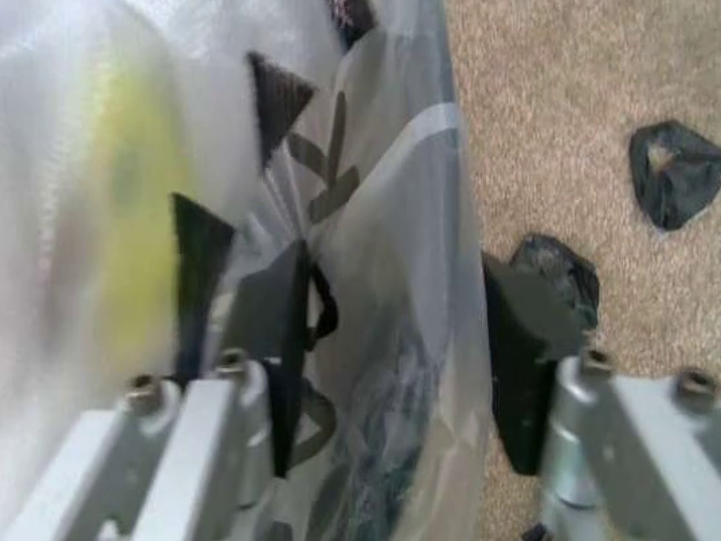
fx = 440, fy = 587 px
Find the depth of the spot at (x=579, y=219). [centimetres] Roughly 33.0 centimetres.
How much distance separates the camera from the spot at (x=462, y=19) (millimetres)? Estimated at 377 millimetres.
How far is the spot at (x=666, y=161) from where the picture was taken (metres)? Approximately 0.329 metres.
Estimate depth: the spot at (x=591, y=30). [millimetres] I'd say 360 millimetres.
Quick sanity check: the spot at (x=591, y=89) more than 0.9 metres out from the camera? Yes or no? no
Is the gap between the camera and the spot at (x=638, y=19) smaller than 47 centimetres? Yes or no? yes
